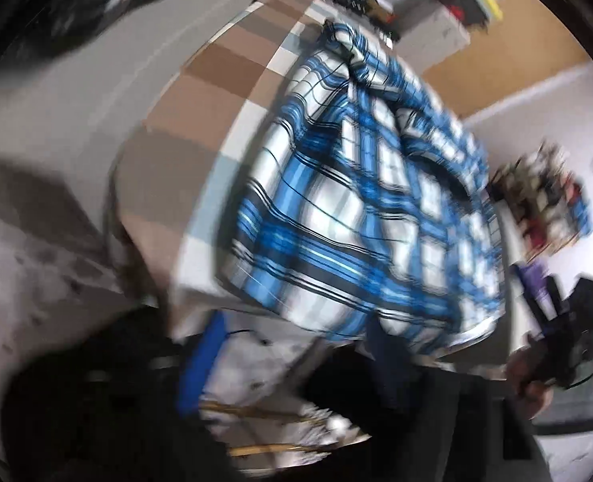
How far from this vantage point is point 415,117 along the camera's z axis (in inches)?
10.27

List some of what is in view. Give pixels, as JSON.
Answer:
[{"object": "shelf", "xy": [550, 203]}]

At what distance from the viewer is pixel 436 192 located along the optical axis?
266 millimetres

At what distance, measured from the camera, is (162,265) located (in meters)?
0.116

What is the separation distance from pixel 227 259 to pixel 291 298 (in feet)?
0.138

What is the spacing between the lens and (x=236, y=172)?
0.149m

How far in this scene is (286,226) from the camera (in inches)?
5.60

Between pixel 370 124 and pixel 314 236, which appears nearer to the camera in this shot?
pixel 314 236

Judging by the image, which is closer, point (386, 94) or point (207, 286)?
point (207, 286)

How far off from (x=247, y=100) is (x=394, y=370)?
0.193 m

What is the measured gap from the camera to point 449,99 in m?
1.588

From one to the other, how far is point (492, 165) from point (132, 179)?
226.4 centimetres

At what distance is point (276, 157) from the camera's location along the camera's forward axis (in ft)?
0.498

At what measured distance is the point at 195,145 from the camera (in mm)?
137

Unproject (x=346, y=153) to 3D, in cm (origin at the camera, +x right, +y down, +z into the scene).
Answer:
(3.7, -6.6, 17.5)

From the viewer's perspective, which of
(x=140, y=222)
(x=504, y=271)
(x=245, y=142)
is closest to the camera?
(x=140, y=222)

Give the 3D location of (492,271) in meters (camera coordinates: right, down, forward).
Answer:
(0.377, 0.054, 0.361)

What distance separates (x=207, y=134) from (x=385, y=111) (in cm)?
20.3
